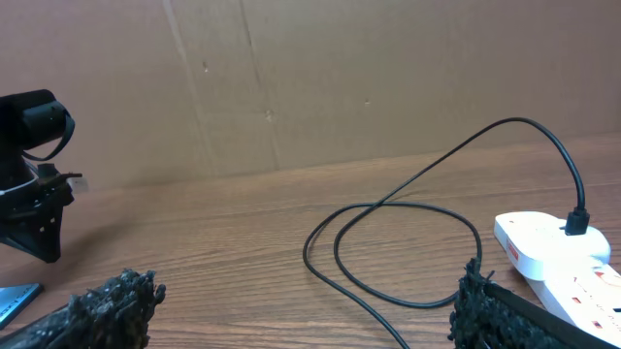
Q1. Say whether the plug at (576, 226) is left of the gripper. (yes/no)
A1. no

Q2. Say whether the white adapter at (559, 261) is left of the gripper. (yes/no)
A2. no

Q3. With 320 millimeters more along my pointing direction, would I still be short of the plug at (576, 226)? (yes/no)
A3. no

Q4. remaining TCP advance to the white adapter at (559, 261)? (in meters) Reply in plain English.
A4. Projected onto the approach axis, the distance from the fingertips to the white adapter at (559, 261) comes to 0.139 meters.

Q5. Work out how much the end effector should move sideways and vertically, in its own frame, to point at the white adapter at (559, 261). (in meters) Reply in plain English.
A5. Aligning the claw with the white adapter at (559, 261) in gripper coordinates takes 0.212 meters to the right and 0.106 meters down.

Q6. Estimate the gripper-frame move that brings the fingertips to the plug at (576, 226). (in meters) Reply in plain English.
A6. In the gripper frame, the offset from the fingertips to the plug at (576, 226) is 0.230 meters to the right, 0.081 meters down and 0.154 meters forward.

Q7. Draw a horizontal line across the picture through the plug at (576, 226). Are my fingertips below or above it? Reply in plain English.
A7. The fingertips appear below the plug at (576, 226) in the picture.

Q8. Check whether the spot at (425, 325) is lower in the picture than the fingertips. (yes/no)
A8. Yes.

